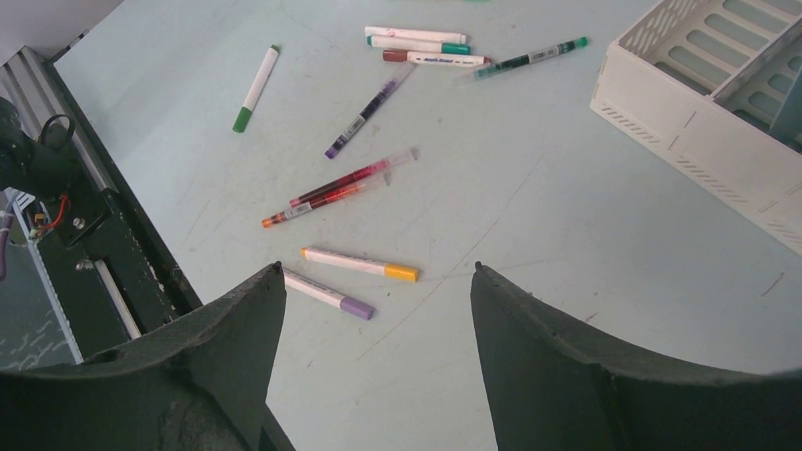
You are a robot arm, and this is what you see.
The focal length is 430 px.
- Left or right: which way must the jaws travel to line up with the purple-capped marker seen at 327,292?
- Left.
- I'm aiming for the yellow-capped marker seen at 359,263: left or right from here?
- Left.
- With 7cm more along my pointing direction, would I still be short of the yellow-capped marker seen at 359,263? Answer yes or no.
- Yes.
